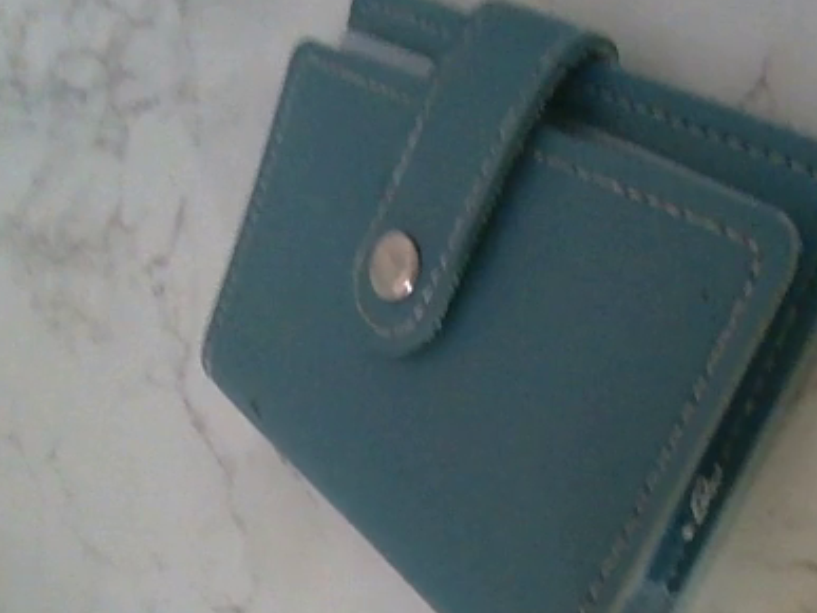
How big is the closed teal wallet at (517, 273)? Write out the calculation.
Real size ~ 7.6 cm
Edges: (376, 546), (624, 70)
Size in pixels = sqrt((624 - 376)**2 + (546 - 70)**2) = 537 px
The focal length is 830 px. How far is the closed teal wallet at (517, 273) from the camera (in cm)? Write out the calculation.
Depth = focal length * real size / size in pixels = 830 * 7.6 / 537 = 11.7 cm
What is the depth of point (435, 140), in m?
0.114
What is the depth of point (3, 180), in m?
0.306
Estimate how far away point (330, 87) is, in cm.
13.6
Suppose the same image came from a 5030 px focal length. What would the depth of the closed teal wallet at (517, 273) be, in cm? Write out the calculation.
Depth = focal length * real size / size in pixels = 5030 * 7.6 / 537 = 71.2 cm
